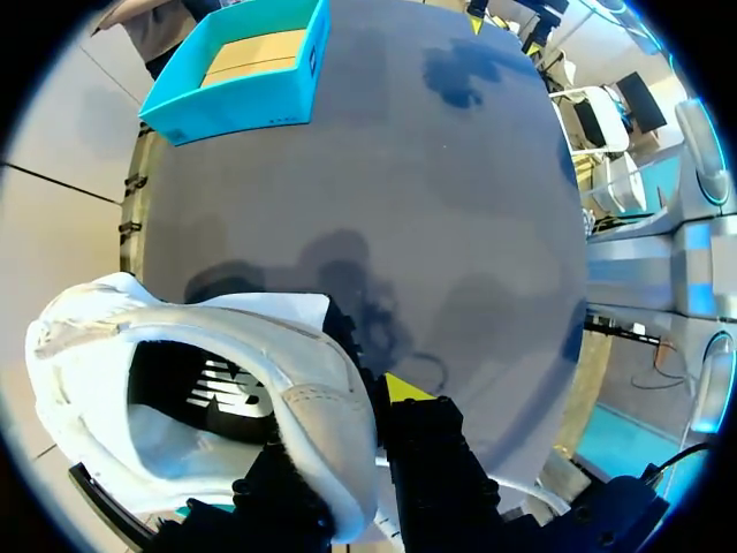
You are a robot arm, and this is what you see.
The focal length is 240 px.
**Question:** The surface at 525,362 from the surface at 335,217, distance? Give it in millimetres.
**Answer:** approximately 452 mm

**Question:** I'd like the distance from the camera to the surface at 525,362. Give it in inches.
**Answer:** approximately 15.6 in

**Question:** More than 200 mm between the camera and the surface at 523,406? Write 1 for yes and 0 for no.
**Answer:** 1

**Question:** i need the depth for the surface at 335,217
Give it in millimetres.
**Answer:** approximately 362 mm

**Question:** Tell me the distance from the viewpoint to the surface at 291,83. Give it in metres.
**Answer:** approximately 0.242 m

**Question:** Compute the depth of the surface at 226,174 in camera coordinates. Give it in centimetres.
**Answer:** approximately 34.5 cm

